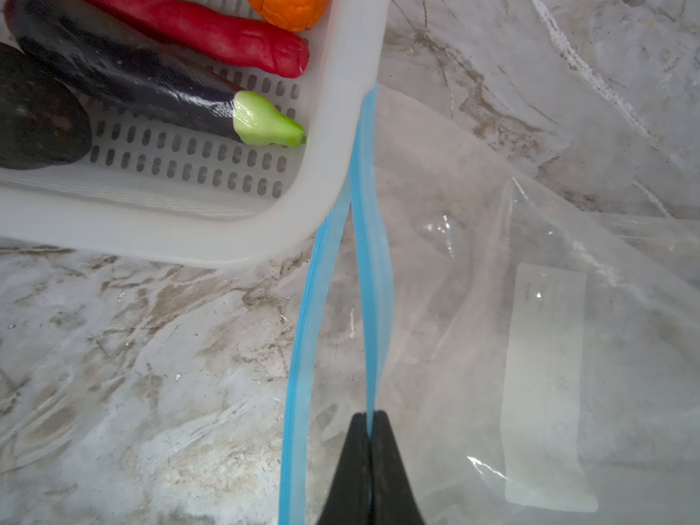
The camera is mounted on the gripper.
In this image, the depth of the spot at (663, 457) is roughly 179 mm.
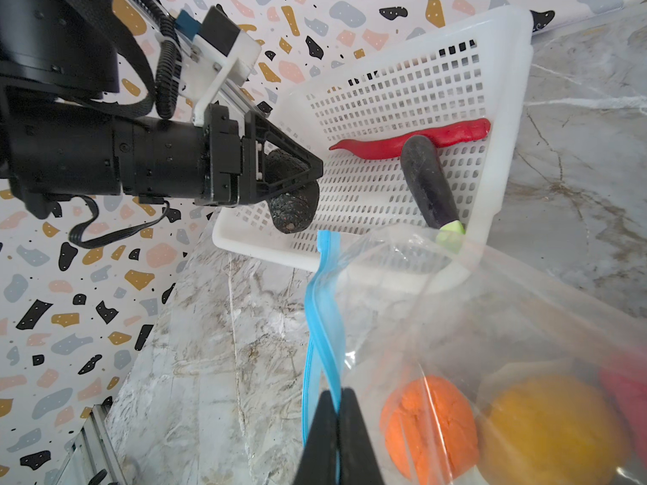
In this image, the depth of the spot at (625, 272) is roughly 204 mm.
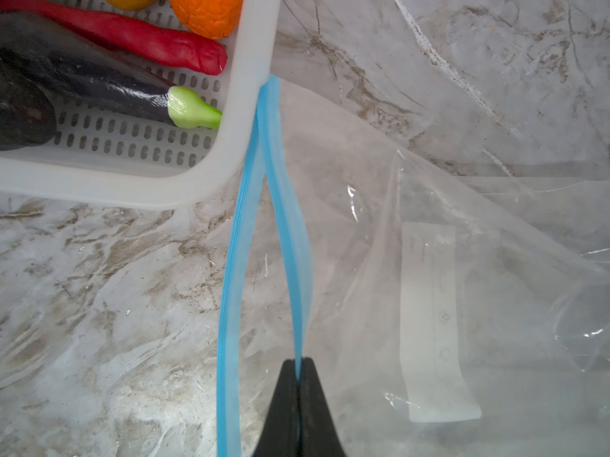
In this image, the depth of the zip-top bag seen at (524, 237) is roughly 235 mm.
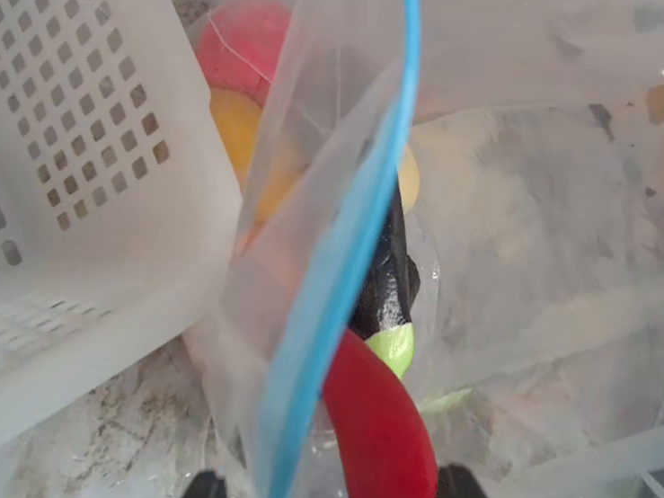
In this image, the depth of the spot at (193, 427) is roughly 295 mm.
